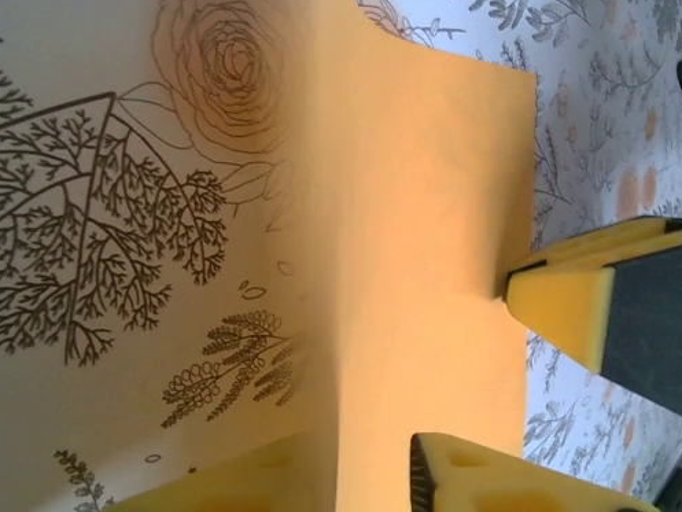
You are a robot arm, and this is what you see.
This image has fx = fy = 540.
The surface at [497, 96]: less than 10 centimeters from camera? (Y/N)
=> N
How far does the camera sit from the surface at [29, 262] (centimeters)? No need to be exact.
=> Maybe 9 centimeters.
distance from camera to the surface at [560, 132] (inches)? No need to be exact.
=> Roughly 9 inches from the viewpoint.
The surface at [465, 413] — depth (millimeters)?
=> It's about 194 millimeters away.
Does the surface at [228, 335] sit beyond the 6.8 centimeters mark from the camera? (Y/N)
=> Y
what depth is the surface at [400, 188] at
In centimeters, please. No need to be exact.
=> 15 centimeters, roughly.
